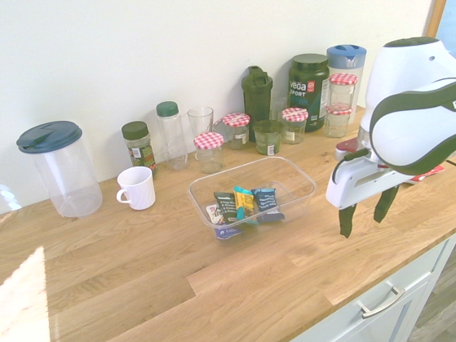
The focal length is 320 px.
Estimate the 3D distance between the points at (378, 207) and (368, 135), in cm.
20.4
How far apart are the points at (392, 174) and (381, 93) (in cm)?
16.5
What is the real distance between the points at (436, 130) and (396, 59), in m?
0.144
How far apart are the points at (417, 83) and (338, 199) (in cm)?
20.2
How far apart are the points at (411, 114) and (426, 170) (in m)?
0.070
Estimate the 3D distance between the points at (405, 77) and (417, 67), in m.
0.018
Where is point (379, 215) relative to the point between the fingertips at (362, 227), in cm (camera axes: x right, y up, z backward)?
3.6, 2.3, -0.4
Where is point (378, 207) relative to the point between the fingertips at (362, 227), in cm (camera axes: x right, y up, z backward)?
3.2, 3.9, -0.1
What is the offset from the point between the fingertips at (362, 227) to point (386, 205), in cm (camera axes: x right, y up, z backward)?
3.8, 4.5, 2.0
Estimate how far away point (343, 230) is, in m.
0.627
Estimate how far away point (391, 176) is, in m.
0.566
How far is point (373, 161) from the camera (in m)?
0.519
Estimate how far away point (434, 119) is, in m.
0.340
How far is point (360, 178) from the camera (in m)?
0.530
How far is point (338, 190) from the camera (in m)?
0.525
